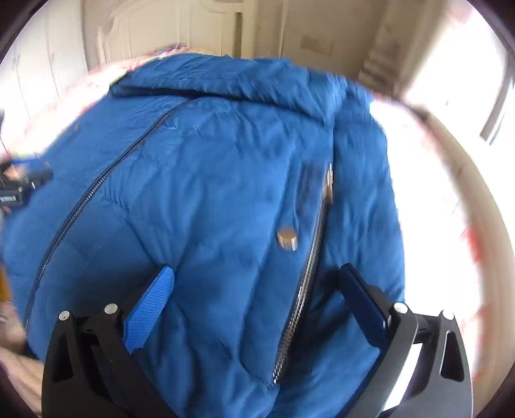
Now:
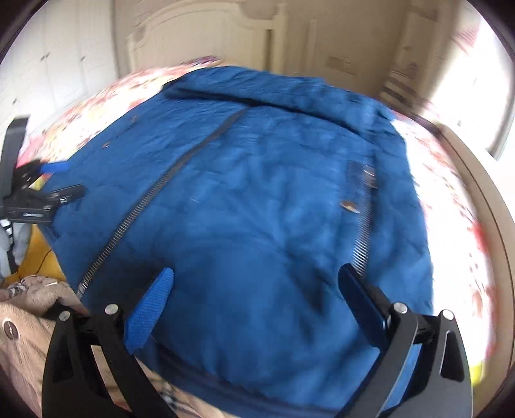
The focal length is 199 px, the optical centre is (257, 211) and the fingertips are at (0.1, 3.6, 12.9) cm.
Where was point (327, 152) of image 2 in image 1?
[271, 152]
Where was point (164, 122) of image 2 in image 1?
[98, 130]
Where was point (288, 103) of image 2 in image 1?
[234, 90]
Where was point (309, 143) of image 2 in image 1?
[250, 142]
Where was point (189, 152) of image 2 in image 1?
[104, 173]
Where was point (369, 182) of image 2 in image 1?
[323, 190]
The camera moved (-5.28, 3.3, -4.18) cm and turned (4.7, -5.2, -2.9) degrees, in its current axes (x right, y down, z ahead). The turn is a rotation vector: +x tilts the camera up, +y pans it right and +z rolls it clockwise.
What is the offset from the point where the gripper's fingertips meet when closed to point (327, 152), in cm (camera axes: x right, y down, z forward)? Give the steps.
Same point in image 1: (271, 152)
Lens distortion: too large to triangulate
Estimated depth ~ 21.0 cm
Right of the camera ~ 8.0 cm
Down from the camera ~ -6.7 cm
From the fingertips = (right, down, depth) - fingertips = (8.0, -6.7, 21.0) - (0.1, 3.6, 12.9) = (7.9, -10.3, 8.1) cm
Between the fingers? no
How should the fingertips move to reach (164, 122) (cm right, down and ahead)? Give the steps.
Same point in image 1: (98, 130)
Lens distortion: too large to triangulate
Estimated depth ~ 25.5 cm
Right of the camera ~ -13.9 cm
Down from the camera ~ -13.5 cm
From the fingertips = (right, down, depth) - fingertips = (-13.9, -13.5, 25.5) - (0.1, 3.6, 12.9) = (-14.0, -17.1, 12.6) cm
Between the fingers? no
